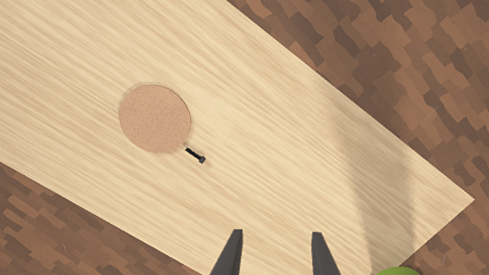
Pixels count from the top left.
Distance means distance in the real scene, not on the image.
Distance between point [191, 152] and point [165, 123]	1.9 inches
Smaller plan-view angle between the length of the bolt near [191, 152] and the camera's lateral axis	38°
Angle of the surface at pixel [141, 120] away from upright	90°
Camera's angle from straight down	22°
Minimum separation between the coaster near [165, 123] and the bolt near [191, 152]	0.3 inches
